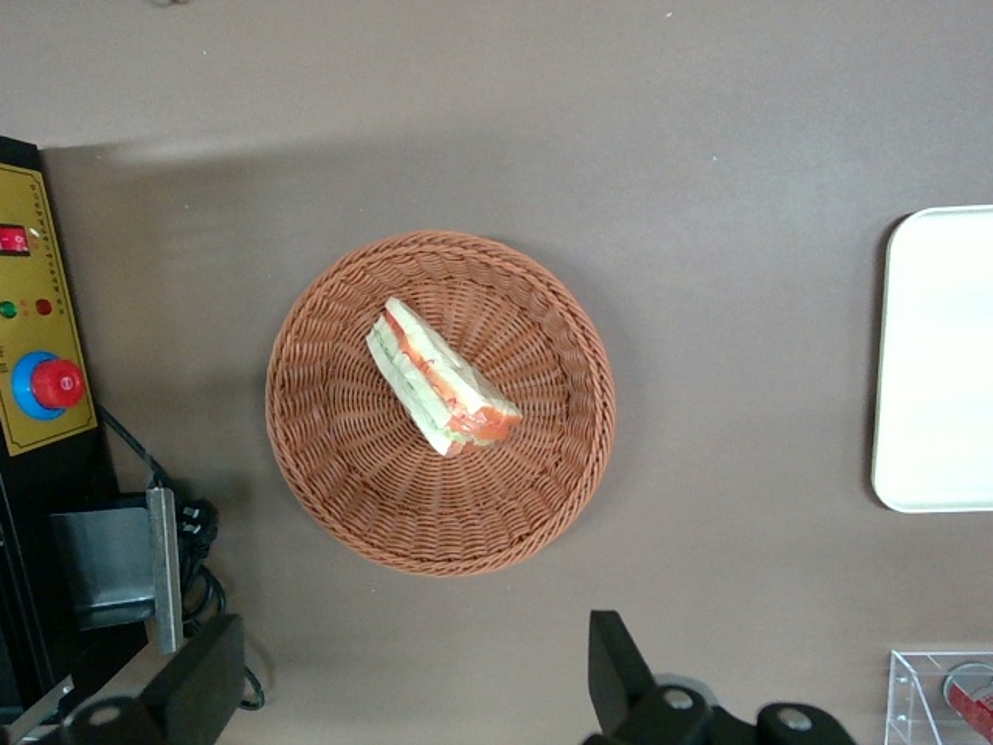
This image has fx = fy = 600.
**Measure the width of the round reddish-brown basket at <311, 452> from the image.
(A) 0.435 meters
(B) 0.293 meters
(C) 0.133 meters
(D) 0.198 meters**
(B) 0.293 meters

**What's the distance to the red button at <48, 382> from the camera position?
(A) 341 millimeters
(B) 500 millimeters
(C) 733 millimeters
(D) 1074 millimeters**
(B) 500 millimeters

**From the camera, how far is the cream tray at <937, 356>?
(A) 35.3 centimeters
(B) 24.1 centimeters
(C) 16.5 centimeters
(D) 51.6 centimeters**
(D) 51.6 centimeters

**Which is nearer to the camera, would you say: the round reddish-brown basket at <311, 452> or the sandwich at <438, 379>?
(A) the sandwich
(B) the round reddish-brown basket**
(A) the sandwich

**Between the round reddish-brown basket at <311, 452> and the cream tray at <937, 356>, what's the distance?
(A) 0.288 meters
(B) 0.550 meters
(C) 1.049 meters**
(B) 0.550 meters

